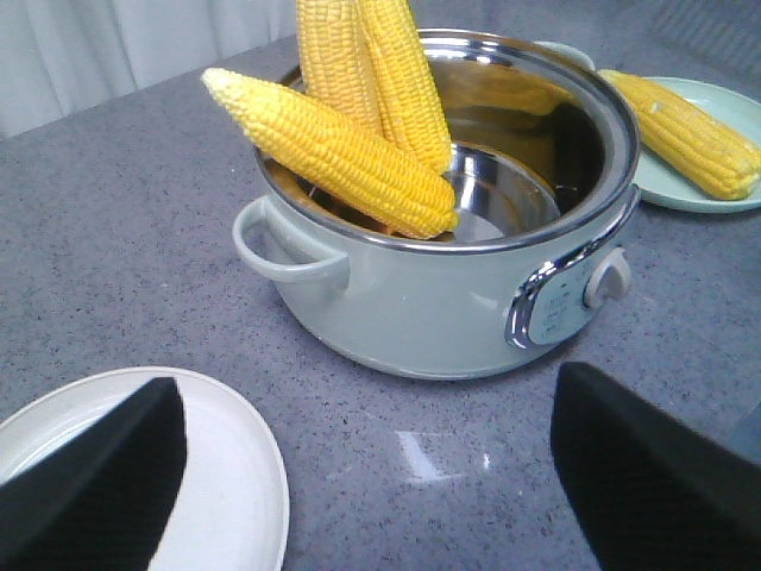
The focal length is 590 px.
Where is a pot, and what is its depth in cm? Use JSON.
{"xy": [469, 303], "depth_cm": 31.8}
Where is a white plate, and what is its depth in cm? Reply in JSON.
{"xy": [228, 520], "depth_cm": 33.0}
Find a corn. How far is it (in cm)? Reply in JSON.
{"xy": [698, 145], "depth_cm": 50.1}
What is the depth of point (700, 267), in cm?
46.5
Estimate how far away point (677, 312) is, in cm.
43.5
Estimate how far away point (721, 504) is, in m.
0.07
